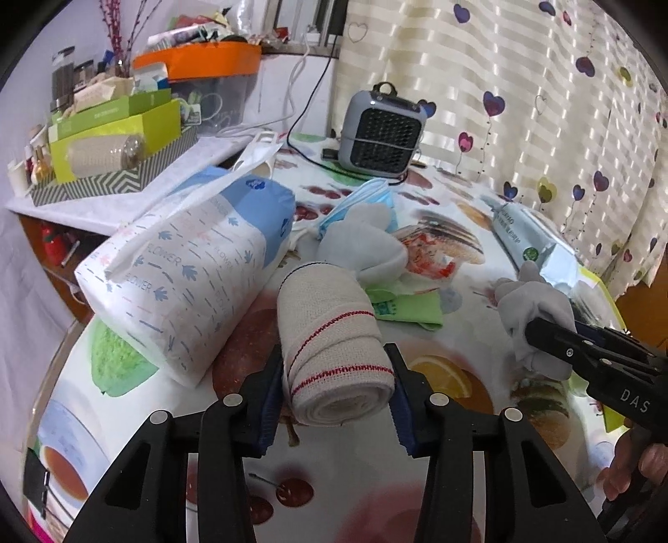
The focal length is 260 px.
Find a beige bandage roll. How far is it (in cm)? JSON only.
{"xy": [330, 334], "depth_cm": 9.2}
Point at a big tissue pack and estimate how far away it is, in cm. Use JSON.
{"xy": [188, 284], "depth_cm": 10.1}
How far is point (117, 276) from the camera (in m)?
0.083
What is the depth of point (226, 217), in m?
0.134
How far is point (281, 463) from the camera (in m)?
0.110
